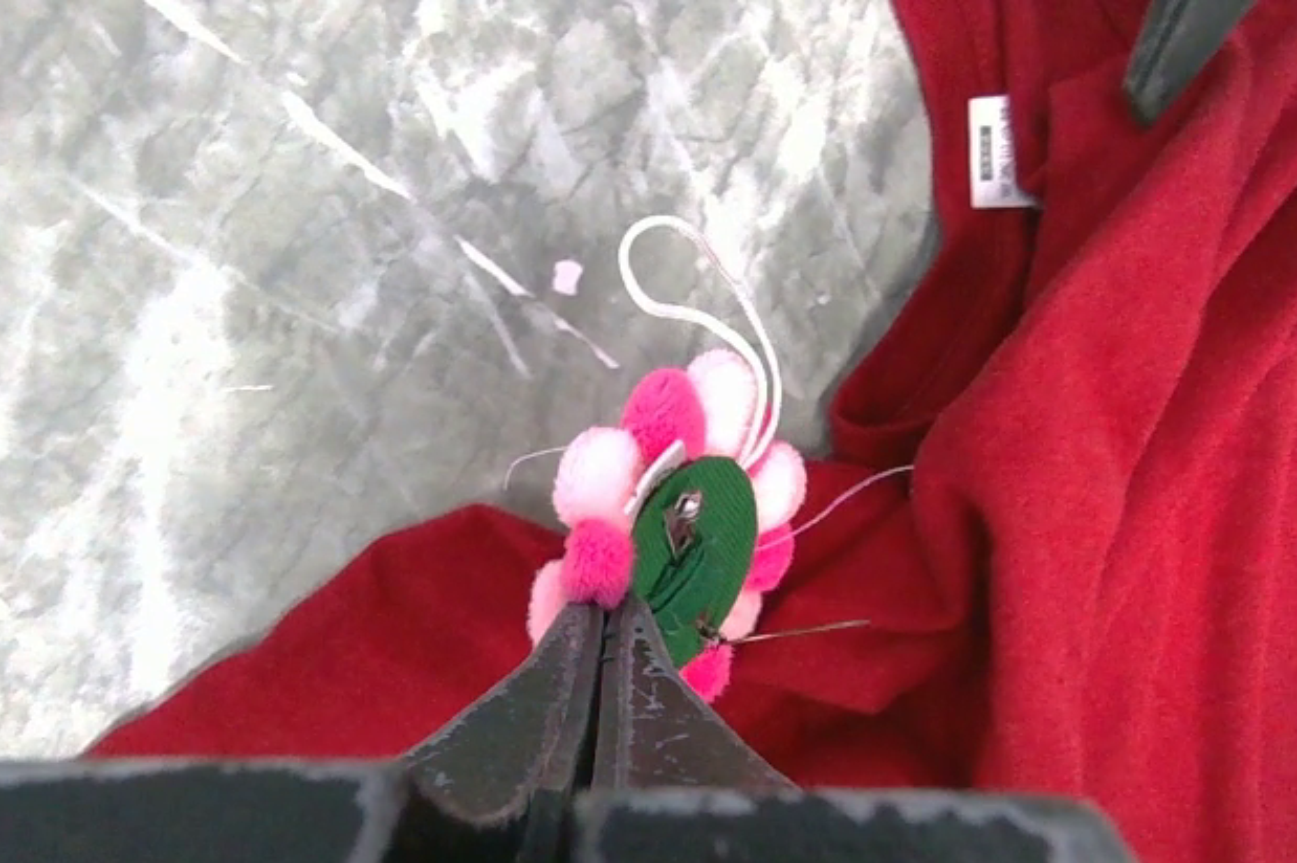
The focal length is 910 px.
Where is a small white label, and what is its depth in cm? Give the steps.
Location: (996, 193)
Endpoints: (998, 97), (1003, 206)
Span in pixels = sqrt((1003 - 998)^2 + (206 - 97)^2) = 109 px
Real span ≈ 2.5 cm
Depth = focal length * real span / span in pixels = 910 * 2.5 / 109 = 20.9 cm
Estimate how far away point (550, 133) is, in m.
0.19
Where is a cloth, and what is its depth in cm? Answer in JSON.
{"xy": [1193, 574], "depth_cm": 24.8}
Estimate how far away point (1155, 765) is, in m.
0.25
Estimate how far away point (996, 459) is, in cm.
16.3
